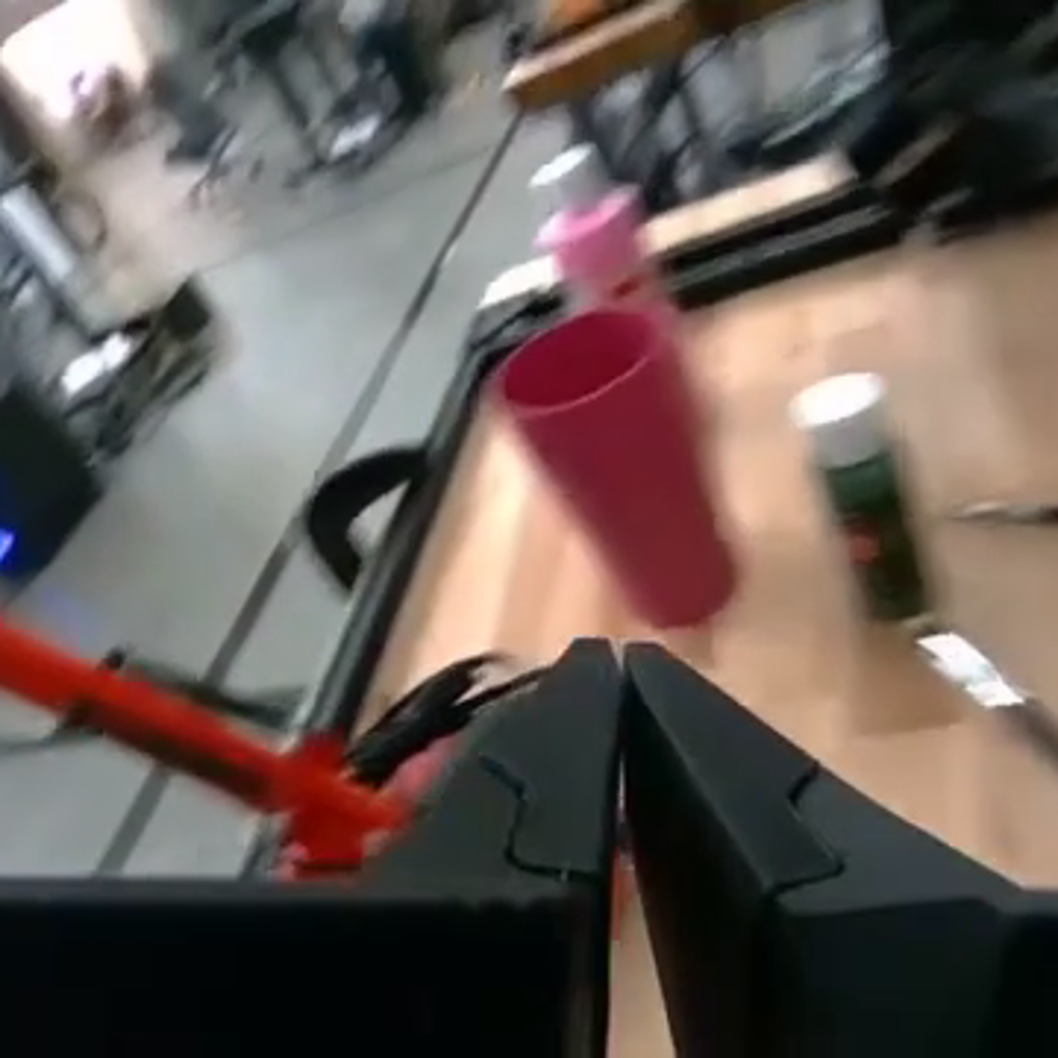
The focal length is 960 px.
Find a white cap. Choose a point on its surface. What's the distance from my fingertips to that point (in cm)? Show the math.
Where the fingertips would meet: pixel (620, 703), depth: about 11.0 cm
White cap: pixel (836, 409), depth: about 33.5 cm
Forward = object depth - fingertip depth = 33.5 - 11.0 = 22.5 cm
Right of the fingertips: about 9.7 cm
Down from the fingertips: about -6.4 cm
Total distance = sqrt(forward^2 + right^2 + down^2) = sqrt(22.5^2 + 9.7^2 + (-6.4)^2) = 25.3 cm
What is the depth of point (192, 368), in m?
4.077
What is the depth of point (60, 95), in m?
4.858
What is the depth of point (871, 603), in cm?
38.2
